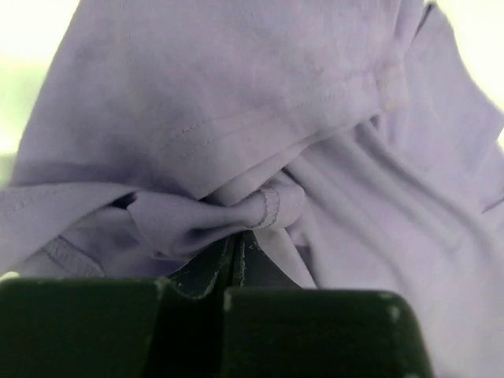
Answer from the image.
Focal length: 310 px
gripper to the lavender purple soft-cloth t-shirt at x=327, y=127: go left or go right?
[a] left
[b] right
[b]
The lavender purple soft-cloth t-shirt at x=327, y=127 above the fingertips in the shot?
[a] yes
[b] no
[a]
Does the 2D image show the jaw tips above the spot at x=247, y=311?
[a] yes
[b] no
[a]
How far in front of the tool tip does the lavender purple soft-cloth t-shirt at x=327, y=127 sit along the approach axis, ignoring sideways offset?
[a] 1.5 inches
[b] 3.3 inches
[a]
